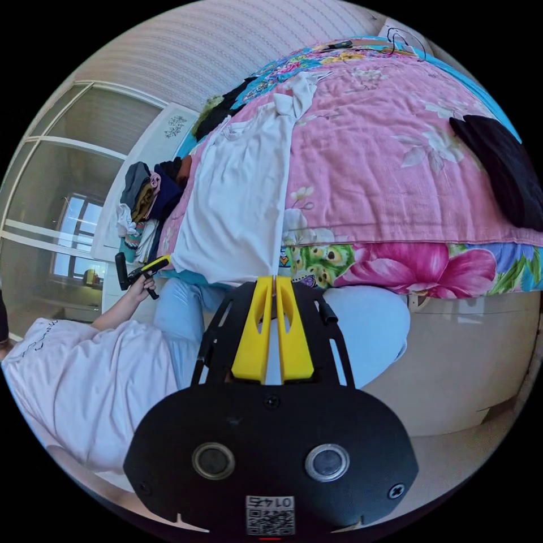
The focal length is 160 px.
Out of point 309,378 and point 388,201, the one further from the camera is point 388,201.
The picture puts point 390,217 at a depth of 5.7 inches.
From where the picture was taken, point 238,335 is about 2.9 inches away.
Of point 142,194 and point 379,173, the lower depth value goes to point 379,173.
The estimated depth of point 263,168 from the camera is 10.7 inches.
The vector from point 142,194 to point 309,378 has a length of 32.5 inches.
